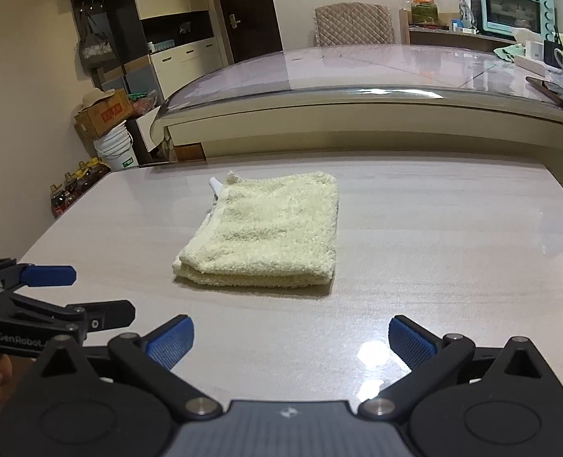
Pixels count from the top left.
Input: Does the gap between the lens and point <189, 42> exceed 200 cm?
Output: yes
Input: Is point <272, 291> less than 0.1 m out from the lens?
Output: no
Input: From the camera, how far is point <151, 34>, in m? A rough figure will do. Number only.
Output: 2.26
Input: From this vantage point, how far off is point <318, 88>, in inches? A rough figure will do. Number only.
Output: 15
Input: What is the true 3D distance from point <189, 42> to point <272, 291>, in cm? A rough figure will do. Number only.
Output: 355
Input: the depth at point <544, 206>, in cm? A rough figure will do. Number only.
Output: 24
